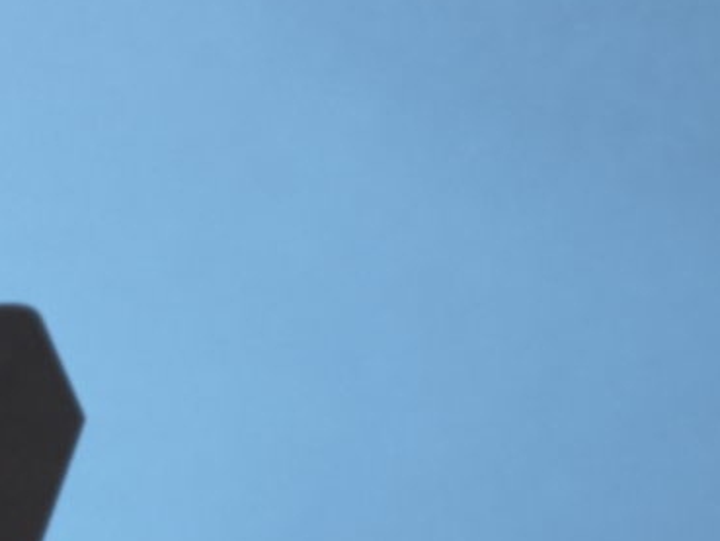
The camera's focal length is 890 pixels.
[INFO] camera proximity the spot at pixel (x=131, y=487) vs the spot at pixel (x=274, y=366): the spot at pixel (x=274, y=366)
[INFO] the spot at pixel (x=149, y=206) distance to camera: 20 cm
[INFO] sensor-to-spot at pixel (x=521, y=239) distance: 20 cm
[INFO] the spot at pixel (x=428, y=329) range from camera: 23 cm
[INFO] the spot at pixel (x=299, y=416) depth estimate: 26 cm
